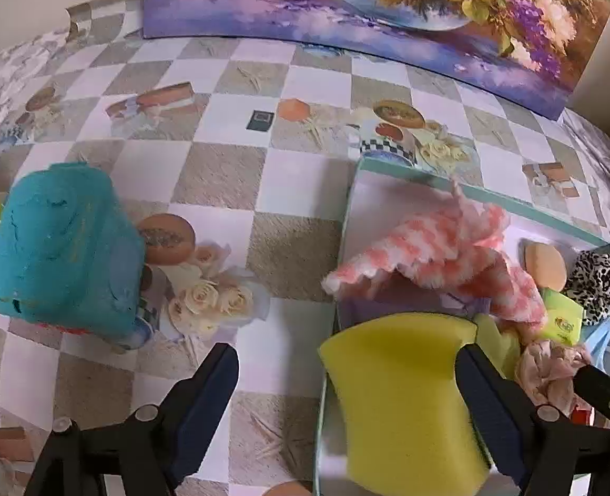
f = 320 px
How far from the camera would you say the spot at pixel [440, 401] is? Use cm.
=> 12.2 centimetres.
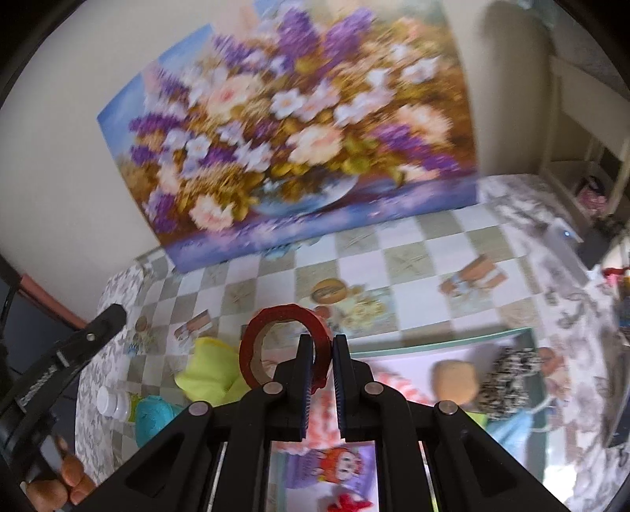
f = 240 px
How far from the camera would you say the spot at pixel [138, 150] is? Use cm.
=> 28.5 centimetres.
